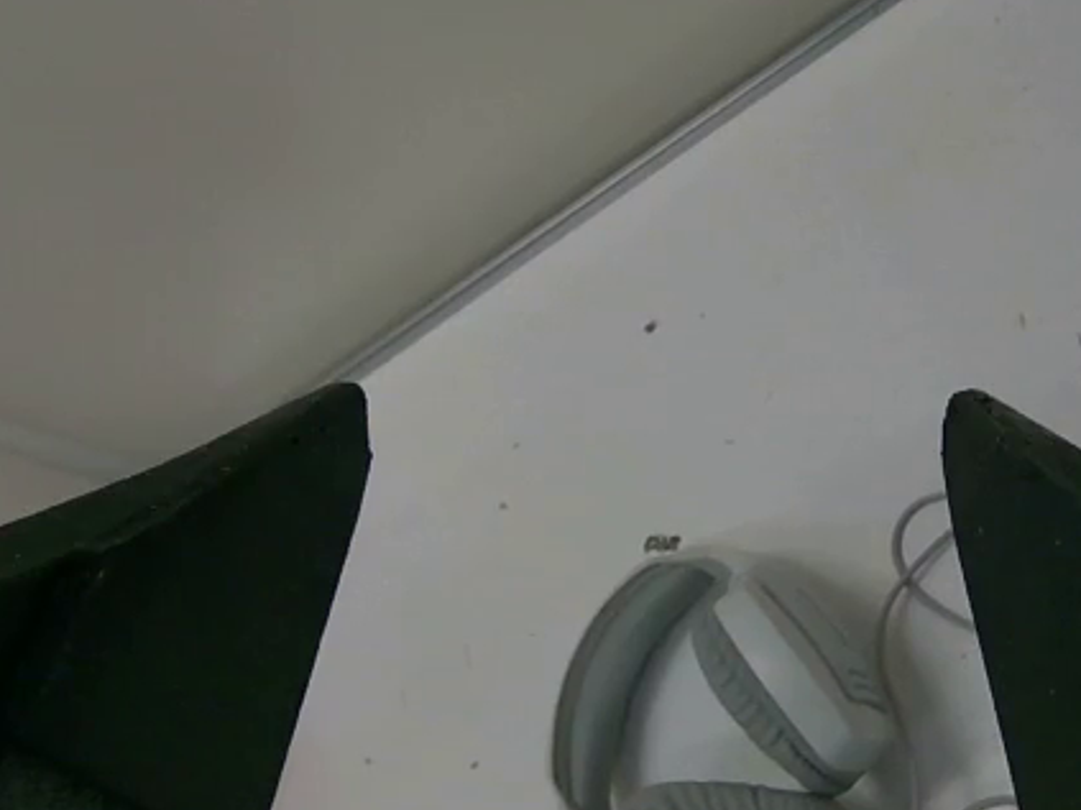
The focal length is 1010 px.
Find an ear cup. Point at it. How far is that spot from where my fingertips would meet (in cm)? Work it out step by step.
Where the fingertips would meet: at (650, 413), depth ≈ 14.9 cm
Ear cup: at (727, 673), depth ≈ 46.5 cm
Ahead = object depth − fingertip depth = 46.5 − 14.9 = 31.6 cm
Right of the fingertips ≈ 2.3 cm
Down from the fingertips ≈ 16.2 cm
Straight-line distance = √(ahead² + right² + down²) = √(31.6² + 2.3² + 16.2²) = 35.6 cm
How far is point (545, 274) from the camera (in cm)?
84.8
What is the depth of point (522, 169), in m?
0.864
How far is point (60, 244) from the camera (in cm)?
82.3
